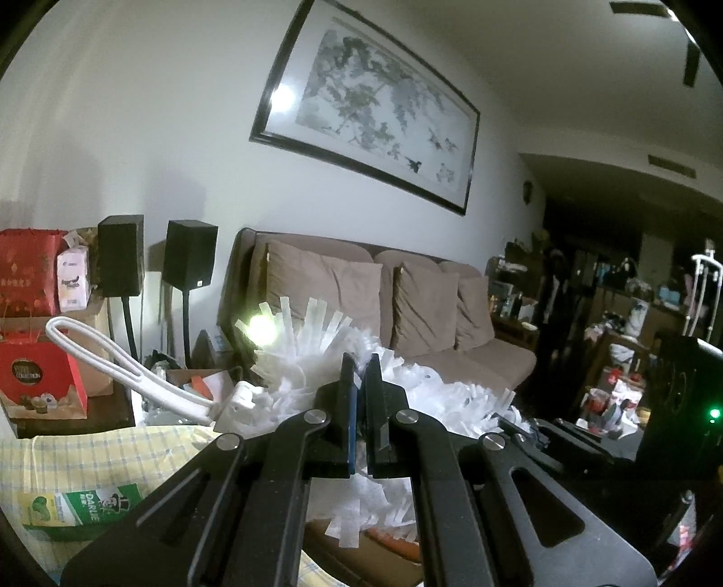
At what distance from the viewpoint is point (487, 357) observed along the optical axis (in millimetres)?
1536

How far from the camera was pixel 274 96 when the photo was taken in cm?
94.9

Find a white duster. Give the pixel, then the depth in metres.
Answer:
[312, 361], 0.116 metres

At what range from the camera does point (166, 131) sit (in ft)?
2.416

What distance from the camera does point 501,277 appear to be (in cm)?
253.9

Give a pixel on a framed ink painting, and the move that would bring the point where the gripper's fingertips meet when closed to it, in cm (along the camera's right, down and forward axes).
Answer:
(371, 113), offset (6.8, -97.4, 113.7)

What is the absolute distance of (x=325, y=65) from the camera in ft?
3.343

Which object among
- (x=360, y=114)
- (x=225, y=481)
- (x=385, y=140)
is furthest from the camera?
(x=385, y=140)

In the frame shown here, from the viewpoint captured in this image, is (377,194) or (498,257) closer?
(377,194)

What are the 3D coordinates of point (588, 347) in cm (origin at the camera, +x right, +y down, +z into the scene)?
(163.7, 40.7, 144.7)

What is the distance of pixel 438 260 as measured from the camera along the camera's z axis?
186.2 centimetres

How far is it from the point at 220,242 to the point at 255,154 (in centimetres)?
39.4

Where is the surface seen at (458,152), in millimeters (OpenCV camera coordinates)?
(742, -1021, 1796)

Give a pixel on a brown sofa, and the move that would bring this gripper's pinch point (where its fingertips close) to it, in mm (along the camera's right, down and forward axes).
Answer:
(434, 316), offset (413, 109, 1343)

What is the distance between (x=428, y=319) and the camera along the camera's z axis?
4.740 ft

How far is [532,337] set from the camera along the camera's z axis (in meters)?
1.729

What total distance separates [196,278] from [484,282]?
6.009 feet

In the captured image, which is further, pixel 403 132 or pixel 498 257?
pixel 498 257

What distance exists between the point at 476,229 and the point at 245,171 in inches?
75.46

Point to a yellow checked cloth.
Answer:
(91, 456)

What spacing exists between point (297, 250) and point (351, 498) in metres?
0.999
